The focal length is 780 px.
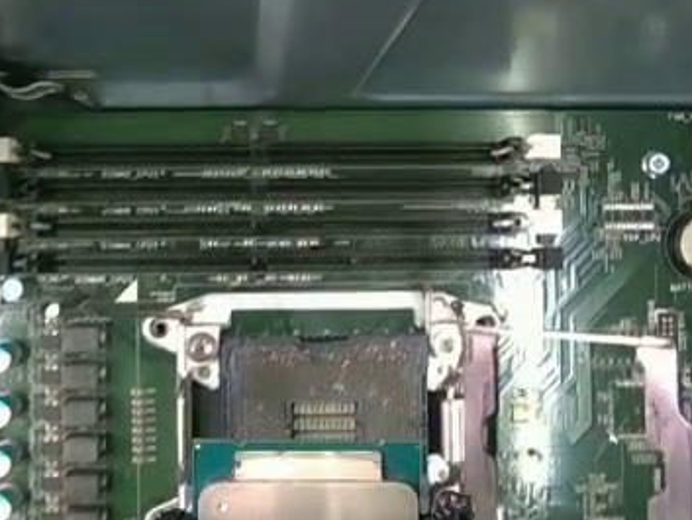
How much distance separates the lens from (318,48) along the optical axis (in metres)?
0.170

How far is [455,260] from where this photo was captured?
23.1cm

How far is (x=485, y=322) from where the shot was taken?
0.768ft

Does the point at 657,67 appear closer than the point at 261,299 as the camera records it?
Yes

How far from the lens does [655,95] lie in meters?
0.230

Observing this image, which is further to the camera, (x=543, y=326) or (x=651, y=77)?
(x=543, y=326)

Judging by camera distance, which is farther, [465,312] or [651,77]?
[465,312]

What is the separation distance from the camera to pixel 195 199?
22.2 centimetres

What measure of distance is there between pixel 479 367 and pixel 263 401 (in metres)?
0.062

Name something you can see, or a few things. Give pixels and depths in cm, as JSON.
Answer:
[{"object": "bare socket", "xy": [312, 383], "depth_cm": 22.5}]

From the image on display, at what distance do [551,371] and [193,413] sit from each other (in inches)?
4.16

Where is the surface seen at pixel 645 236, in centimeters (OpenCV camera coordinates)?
(8.8, -0.7, 24.1)

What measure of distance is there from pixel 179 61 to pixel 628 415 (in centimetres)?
16.5

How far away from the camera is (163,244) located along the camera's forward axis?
0.221 m

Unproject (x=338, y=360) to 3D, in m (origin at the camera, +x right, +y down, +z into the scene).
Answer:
(-0.003, 0.029, 0.225)

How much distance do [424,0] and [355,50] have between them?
3.5 cm

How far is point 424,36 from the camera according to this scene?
0.542 ft

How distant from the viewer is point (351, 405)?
22.6cm
